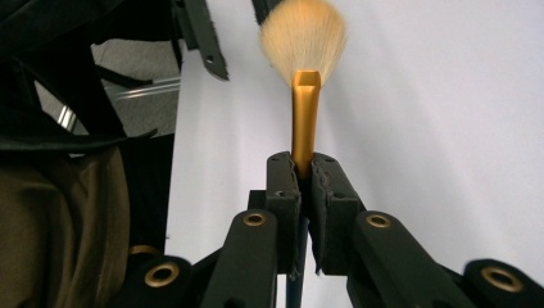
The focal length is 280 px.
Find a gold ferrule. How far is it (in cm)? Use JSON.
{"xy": [307, 80], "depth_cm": 8.6}
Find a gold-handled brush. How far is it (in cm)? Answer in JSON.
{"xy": [303, 28], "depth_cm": 8.9}
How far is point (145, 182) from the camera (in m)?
0.367
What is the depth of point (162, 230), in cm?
34.4
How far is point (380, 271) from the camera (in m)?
0.056
